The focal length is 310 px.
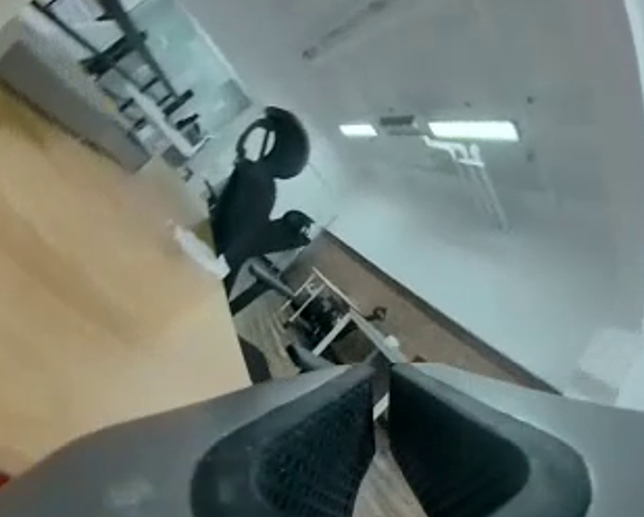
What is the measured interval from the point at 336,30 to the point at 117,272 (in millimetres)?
5046

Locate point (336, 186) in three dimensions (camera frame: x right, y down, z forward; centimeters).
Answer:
(28.3, -147.7, 638.7)

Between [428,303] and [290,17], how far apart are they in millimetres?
5291

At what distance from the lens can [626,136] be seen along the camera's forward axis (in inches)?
34.90

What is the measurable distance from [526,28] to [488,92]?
0.933 metres

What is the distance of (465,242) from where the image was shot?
3.826 meters

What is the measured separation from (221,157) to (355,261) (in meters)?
3.183

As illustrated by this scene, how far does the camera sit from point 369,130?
455.1 cm

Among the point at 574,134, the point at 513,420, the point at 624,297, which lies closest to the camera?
the point at 513,420

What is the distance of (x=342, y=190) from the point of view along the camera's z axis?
6.434 metres

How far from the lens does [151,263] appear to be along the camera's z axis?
43.8 cm

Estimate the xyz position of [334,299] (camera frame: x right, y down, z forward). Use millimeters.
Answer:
(166, 563, 4383)

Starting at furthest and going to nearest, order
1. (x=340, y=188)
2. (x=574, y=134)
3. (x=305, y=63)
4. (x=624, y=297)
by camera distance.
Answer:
1. (x=340, y=188)
2. (x=305, y=63)
3. (x=574, y=134)
4. (x=624, y=297)

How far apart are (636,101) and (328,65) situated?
5.277 meters

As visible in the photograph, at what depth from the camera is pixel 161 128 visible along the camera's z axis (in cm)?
202.2

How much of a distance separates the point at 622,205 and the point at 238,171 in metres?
1.774

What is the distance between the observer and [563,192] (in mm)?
2881

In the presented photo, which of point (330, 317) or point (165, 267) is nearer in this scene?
point (165, 267)

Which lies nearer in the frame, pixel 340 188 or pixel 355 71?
pixel 355 71

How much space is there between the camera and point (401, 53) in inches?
132.20

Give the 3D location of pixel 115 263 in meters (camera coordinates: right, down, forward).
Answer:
(-0.247, 0.012, 0.357)

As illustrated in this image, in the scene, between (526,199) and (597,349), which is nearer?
(597,349)

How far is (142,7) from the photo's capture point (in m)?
4.380
